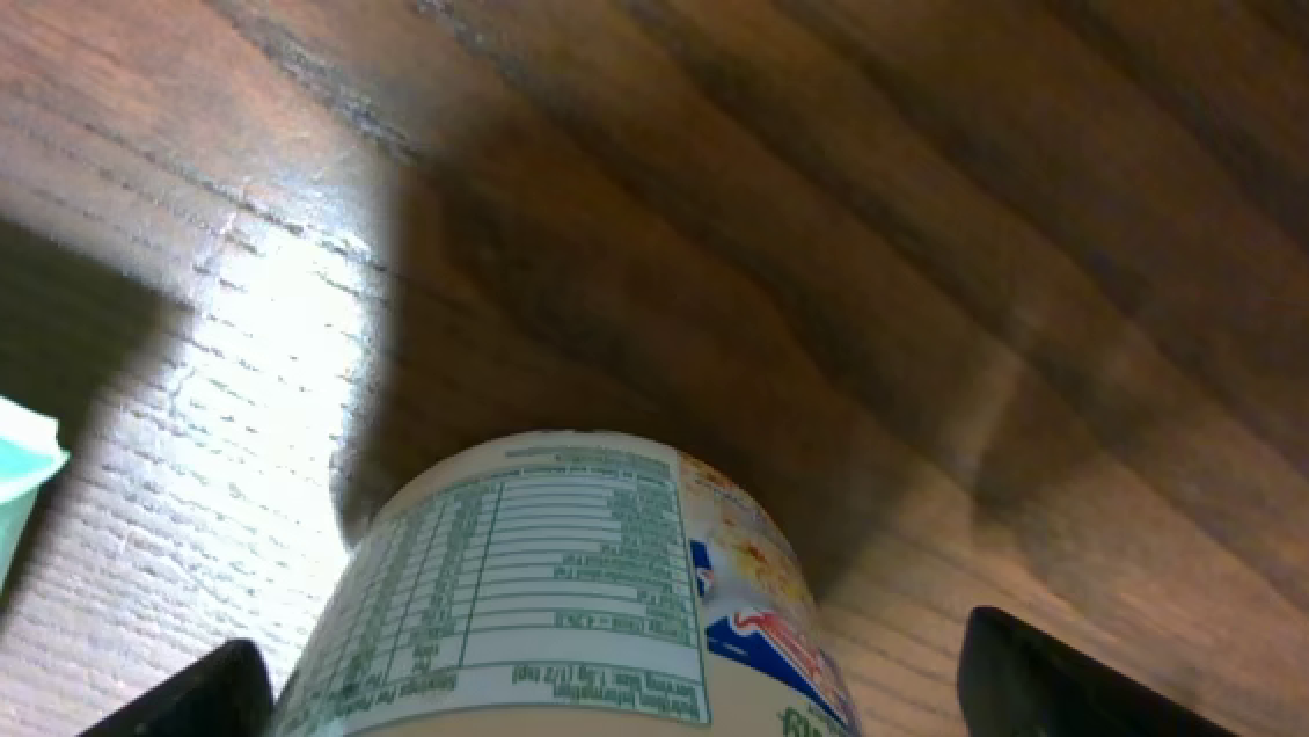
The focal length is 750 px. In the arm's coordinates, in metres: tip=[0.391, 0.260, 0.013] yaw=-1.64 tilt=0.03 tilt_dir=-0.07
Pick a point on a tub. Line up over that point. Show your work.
Tub: at (582, 638)
Going straight down, the gripper lands at: (595, 587)
Offset right in the picture ~ -0.001 m
Offset up in the picture ~ 0.026 m (measured parallel to the ground, though from here the point appears below the landing spot)
Picture right, in the arm's axes = (cos(yaw), sin(yaw)) = (cos(-1.64), sin(-1.64)) = (-0.069, -0.998)
Picture up, in the arm's axes = (-sin(yaw), cos(yaw)) = (0.998, -0.069)
Move = offset right * picture right + offset up * picture up = -0.001 * (-0.069, -0.998) + 0.026 * (0.998, -0.069) = (0.026, -0.001) m
Goal = tip + move = (0.391, 0.260) + (0.026, -0.001) = (0.417, 0.259) m
Distance to move = sqrt(0.026**2 + (-0.001)**2) = 0.026 m
Lined up before moving (within 0.02 m)? 0.026 >= 0.02, so no
